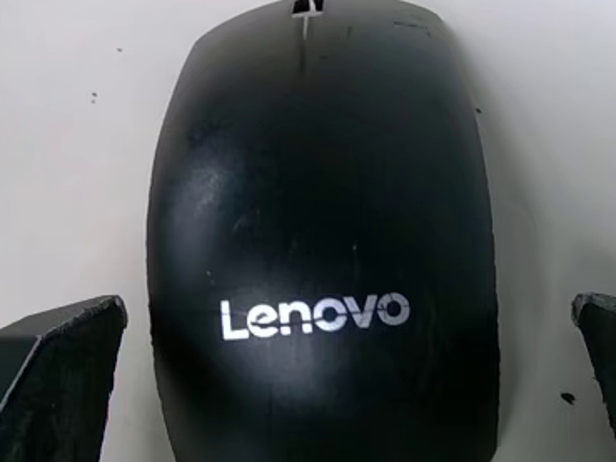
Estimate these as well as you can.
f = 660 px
Q1. Seen from the camera, which is farther off, the point at <174, 327> or the point at <555, 117>?
A1. The point at <555, 117>

Q2. checking depth order, the point at <196, 402> or the point at <167, 147> nearer the camera?
A2. The point at <196, 402>

Q3. Is the distance from the camera to the point at <224, 447> smaller than the distance from the camera to the point at <324, 0>? Reply YES or NO.
A3. YES

Q4. Estimate how far from the lens the point at <588, 185> is.
A4. 11.9 cm

